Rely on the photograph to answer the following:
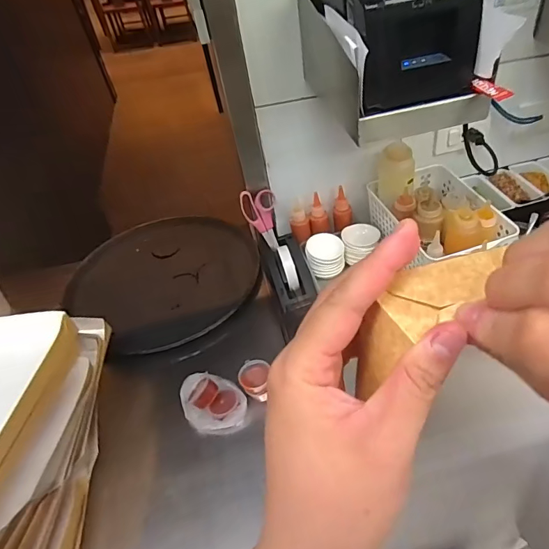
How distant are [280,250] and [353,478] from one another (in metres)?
0.600

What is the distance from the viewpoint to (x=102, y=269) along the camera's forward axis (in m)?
0.947

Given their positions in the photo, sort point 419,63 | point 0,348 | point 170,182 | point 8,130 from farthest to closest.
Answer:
point 170,182 > point 8,130 > point 0,348 > point 419,63

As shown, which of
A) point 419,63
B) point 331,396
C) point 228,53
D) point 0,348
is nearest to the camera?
point 331,396

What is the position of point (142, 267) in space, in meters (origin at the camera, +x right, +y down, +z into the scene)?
(-0.275, -0.015, 0.936)

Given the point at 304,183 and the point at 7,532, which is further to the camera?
the point at 304,183

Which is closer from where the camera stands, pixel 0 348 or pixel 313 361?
pixel 313 361

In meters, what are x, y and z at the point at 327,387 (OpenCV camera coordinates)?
(0.024, 0.048, 0.177)

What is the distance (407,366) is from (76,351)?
0.597 m

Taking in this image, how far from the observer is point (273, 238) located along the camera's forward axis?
2.621 feet

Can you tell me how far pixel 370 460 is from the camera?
0.501 feet

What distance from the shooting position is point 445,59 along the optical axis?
1.473 ft

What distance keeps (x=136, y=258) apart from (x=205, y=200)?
136.1 centimetres

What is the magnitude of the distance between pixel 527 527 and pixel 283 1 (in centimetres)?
76.9

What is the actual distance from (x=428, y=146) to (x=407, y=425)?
2.543ft

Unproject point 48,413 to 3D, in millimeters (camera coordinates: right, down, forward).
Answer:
(-283, 177, 583)

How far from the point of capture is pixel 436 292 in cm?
17.8

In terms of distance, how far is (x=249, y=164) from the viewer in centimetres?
73.7

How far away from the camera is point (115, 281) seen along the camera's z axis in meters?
0.899

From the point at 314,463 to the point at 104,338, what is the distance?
0.608 metres

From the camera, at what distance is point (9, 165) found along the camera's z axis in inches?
55.19

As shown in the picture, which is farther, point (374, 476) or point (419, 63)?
point (419, 63)

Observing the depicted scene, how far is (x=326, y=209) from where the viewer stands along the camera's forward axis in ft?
2.782
